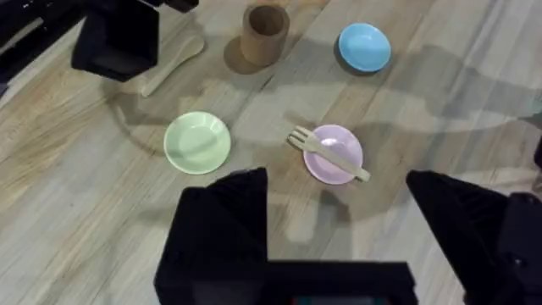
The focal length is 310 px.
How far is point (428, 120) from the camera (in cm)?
44.4
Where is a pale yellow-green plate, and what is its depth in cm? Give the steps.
Pixel: (196, 143)
Edges: (163, 142), (230, 142)
Size in the image = 230 − 163 = 67 px
Actual size ≈ 7.9 cm
Distance = focal length × actual size / size in the image = 310 × 7.9 / 67 = 36.6 cm
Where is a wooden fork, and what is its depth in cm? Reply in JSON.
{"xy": [326, 151], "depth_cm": 38.9}
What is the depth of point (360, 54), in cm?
44.8
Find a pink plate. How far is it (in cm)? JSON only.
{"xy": [340, 137], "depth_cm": 40.6}
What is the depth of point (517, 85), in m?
0.49
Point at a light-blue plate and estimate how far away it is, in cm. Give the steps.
Pixel: (364, 46)
Edges: (335, 48), (391, 48)
Size in the image = 391 − 335 = 56 px
Actual size ≈ 8.5 cm
Distance = focal length × actual size / size in the image = 310 × 8.5 / 56 = 47.1 cm
